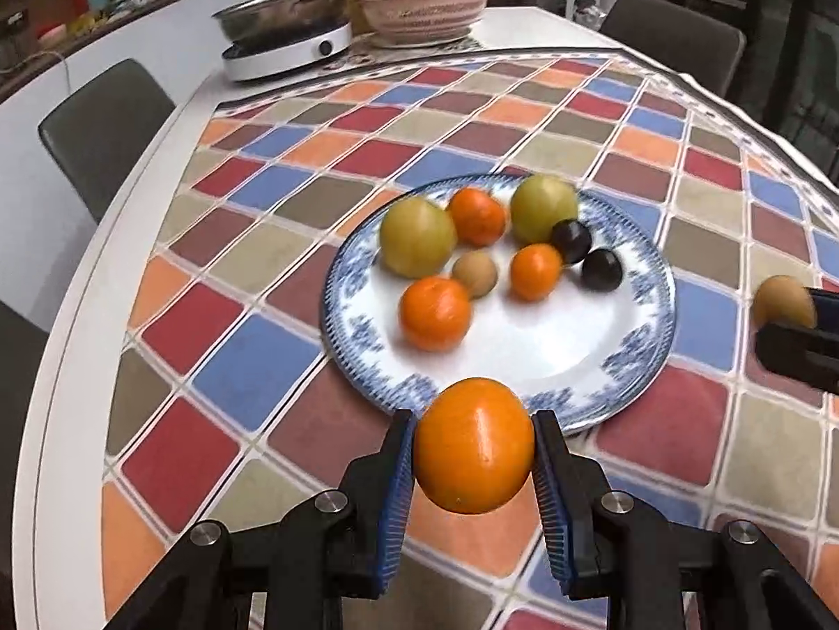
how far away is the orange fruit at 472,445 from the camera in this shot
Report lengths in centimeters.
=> roughly 10 cm
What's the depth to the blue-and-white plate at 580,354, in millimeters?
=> roughly 233 mm
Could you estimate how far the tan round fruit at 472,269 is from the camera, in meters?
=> roughly 0.25 m
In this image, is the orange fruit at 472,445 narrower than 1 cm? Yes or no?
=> no
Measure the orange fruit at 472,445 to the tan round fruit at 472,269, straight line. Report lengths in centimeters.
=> roughly 16 cm
